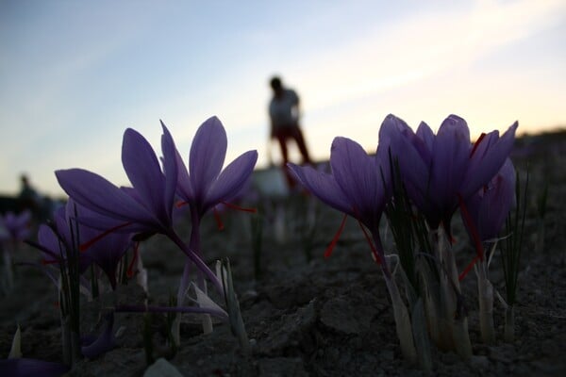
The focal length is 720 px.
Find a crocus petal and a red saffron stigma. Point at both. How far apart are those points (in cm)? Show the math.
Crocus petal: pixel (449, 162), depth ~ 29.3 cm
Red saffron stigma: pixel (471, 227), depth ~ 29.9 cm
Offset in the image plane ~ 2.9 cm
Depth offset = 29.9 - 29.3 = 0.6 cm
Total distance = sqrt(offset in the image plane**2 + depth offset**2) = sqrt(2.9**2 + 0.6**2) = 3.0 cm
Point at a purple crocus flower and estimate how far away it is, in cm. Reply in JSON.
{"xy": [444, 163], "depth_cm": 29.3}
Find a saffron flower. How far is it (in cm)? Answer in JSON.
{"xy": [365, 206], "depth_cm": 30.8}
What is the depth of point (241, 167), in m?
0.33
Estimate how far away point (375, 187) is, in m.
0.30
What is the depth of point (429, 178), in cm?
29.1
